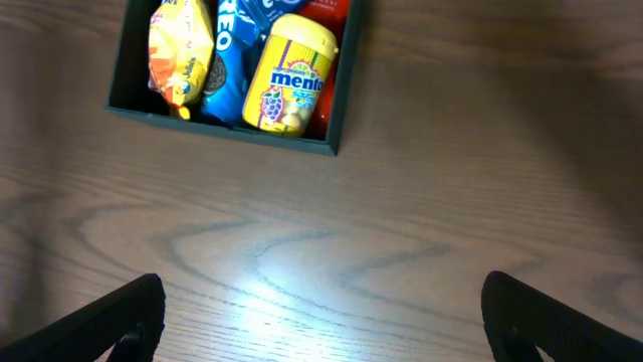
**Question:** Between the surface at <356, 277> and the surface at <80, 75>, which is at greater depth?
**Answer:** the surface at <80, 75>

**Question:** What's the camera depth reading for the surface at <287, 206>?
**Answer:** 330 millimetres

**Question:** Distance between the surface at <280, 324> and the surface at <356, 277> please
**Answer:** 89 millimetres

**Question:** So how far away from us is the surface at <280, 324> in this picture?
**Answer:** 324 millimetres

